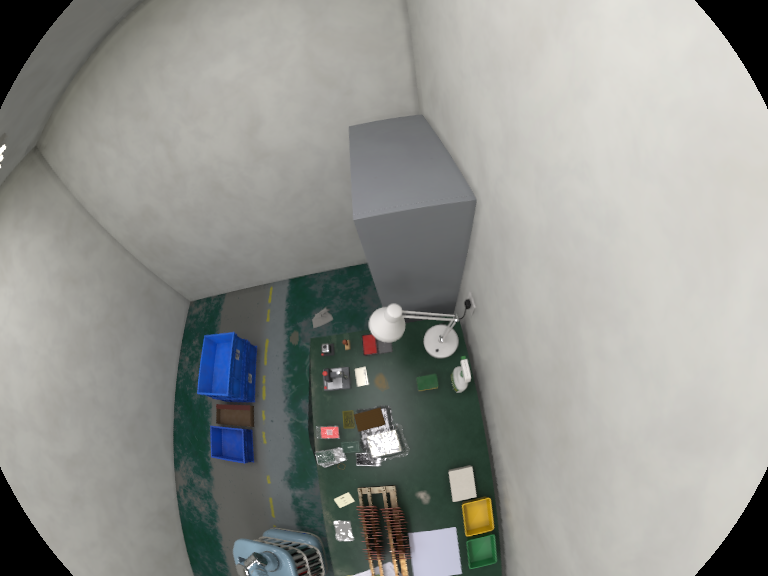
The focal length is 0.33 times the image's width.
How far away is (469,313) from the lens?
3.874 feet

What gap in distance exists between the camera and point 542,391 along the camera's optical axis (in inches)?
20.31

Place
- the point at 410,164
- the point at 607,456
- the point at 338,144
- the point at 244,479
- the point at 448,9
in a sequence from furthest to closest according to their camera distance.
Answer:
the point at 244,479, the point at 338,144, the point at 410,164, the point at 448,9, the point at 607,456

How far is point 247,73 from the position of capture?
870 millimetres

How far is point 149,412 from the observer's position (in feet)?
5.115

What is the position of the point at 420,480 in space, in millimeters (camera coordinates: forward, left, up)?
(891, -160, -845)

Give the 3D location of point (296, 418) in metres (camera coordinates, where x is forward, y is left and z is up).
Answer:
(1.801, 0.709, -1.057)

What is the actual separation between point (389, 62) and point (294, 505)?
3026 millimetres

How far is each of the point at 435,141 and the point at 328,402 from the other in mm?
1321

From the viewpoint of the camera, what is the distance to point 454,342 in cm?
117.9

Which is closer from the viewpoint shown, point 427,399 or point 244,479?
point 427,399

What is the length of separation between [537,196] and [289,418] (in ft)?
7.067

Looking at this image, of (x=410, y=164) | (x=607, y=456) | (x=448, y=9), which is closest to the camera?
(x=607, y=456)

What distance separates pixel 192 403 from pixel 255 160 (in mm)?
2396

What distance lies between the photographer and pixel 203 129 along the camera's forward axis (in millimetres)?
1063

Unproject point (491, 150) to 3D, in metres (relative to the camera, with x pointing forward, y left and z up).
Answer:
(0.571, -0.286, 0.366)

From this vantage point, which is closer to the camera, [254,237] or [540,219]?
[540,219]

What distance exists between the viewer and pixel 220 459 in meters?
1.631

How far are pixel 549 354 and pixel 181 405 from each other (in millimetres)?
3134

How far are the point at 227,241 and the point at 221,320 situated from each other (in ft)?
3.229

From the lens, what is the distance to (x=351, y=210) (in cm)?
187.5

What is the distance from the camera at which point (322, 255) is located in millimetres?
2284

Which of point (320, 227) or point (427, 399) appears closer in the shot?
point (427, 399)
